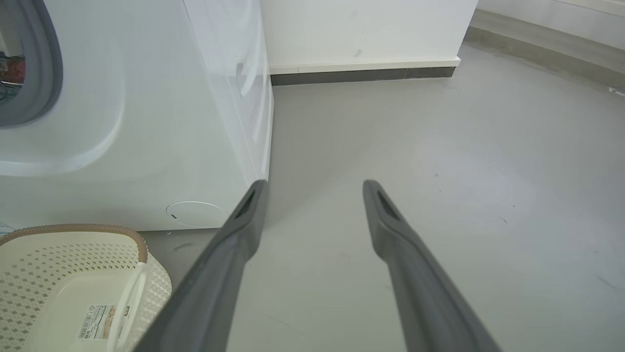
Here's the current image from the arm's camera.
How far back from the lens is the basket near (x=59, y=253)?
It's roughly 42.8 centimetres from the lens.
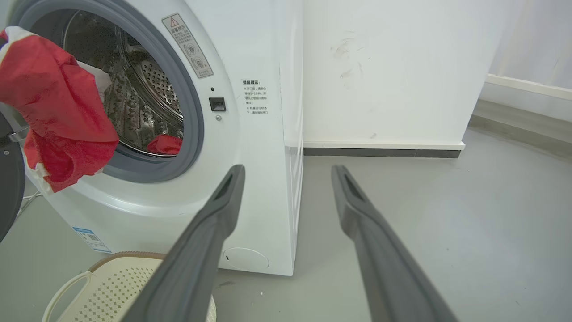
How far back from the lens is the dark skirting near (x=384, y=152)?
It's roughly 99.9 centimetres from the lens.
